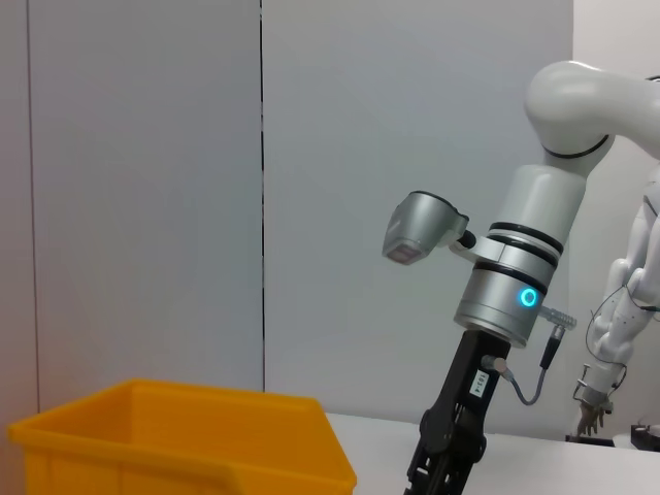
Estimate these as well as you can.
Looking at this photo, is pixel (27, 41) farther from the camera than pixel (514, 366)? no
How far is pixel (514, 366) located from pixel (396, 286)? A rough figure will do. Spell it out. one hundred seventy-six millimetres
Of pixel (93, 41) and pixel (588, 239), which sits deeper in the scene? pixel (588, 239)
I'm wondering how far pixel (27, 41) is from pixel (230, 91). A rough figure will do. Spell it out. three hundred twenty-two millimetres
